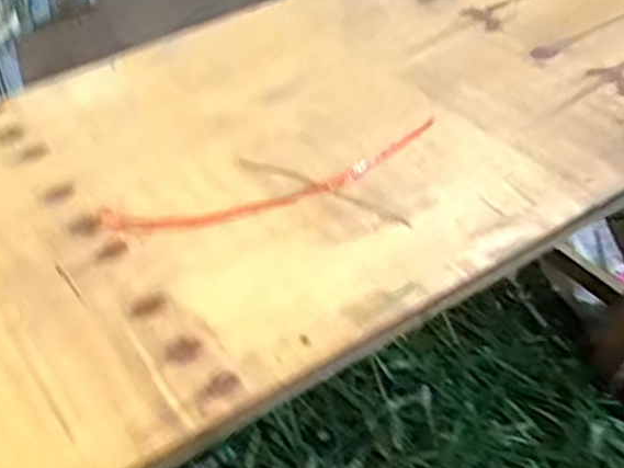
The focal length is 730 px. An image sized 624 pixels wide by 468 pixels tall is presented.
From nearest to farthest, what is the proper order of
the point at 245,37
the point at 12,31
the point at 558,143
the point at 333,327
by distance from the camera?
the point at 333,327, the point at 558,143, the point at 245,37, the point at 12,31

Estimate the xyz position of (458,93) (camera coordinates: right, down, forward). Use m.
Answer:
(0.142, -0.138, 0.753)

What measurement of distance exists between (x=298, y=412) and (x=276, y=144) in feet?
1.664

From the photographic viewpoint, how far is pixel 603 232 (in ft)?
4.144

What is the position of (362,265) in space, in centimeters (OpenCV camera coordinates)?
(3.7, 2.5, 56.8)

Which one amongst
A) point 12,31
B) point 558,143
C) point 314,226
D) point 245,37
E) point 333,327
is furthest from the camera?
point 12,31

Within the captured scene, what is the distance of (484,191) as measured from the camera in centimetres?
63.2

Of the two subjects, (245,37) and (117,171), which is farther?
(245,37)

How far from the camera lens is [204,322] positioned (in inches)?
20.41

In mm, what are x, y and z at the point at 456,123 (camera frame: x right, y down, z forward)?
(133, -104, 718)

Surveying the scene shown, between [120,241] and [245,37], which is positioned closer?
[120,241]

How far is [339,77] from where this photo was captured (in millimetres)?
779

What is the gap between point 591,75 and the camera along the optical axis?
763mm

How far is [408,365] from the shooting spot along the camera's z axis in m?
1.162

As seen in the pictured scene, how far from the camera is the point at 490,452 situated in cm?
111.0

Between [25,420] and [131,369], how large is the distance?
0.076 m

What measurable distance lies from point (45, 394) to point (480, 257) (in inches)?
13.45

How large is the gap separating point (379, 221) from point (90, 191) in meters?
0.250

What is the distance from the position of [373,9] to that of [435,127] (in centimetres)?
20.5

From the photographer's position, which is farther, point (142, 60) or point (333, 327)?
point (142, 60)

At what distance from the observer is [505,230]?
0.607 m

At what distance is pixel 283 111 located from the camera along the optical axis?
2.406 ft

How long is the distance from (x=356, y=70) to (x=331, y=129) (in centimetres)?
10.8
